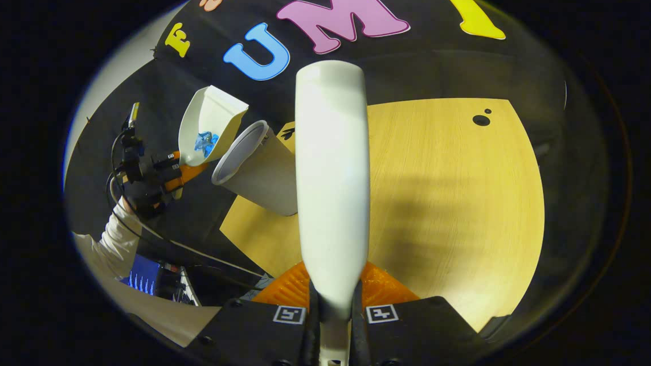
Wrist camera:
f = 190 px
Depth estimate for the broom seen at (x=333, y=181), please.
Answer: 0.083 m
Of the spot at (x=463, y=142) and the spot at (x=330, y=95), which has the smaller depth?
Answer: the spot at (x=330, y=95)
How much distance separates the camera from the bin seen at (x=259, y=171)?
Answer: 0.388 m
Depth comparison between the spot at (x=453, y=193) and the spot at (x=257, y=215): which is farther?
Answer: the spot at (x=257, y=215)
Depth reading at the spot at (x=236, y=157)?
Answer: 0.513 m
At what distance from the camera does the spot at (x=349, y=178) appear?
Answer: 0.084 m
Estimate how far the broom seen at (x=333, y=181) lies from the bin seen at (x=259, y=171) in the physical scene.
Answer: 0.342 m
